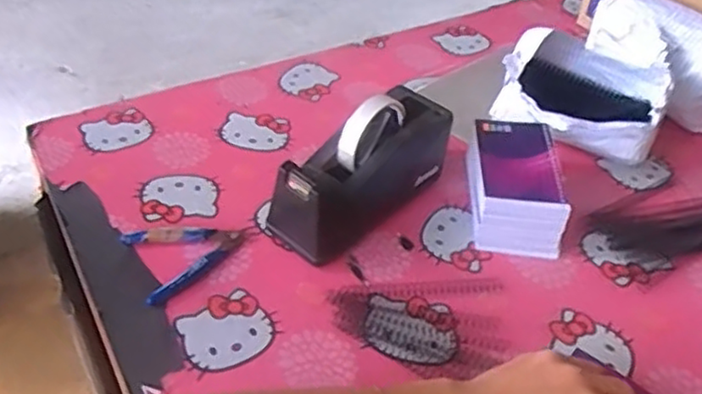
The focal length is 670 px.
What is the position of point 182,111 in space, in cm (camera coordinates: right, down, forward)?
(-21.1, -10.7, 82.8)

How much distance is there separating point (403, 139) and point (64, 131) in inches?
15.90

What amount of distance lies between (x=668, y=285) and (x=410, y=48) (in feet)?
1.620

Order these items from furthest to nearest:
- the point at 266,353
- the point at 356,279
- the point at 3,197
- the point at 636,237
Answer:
the point at 3,197
the point at 636,237
the point at 356,279
the point at 266,353

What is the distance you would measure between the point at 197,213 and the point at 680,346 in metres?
0.477

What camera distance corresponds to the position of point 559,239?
691 millimetres

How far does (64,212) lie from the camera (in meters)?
0.681

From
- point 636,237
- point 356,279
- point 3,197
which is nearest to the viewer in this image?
point 356,279

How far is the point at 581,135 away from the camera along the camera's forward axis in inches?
30.17

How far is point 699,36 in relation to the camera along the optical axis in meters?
0.842

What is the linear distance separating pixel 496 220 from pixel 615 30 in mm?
361

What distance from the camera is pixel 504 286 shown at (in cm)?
66.3

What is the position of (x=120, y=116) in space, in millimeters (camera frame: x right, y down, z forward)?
(-284, -99, 810)

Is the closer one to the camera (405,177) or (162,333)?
(162,333)

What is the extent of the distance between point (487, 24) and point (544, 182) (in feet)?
1.547

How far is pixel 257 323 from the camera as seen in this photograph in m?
0.605

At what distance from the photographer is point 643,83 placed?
34.01 inches

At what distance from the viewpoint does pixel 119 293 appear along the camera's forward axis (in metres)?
0.608

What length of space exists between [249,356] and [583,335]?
0.302m

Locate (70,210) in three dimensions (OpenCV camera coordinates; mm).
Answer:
(-292, 14, 685)

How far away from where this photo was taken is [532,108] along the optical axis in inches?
31.37

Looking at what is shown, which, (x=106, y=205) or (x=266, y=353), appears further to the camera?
(x=106, y=205)

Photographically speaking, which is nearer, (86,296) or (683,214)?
(86,296)
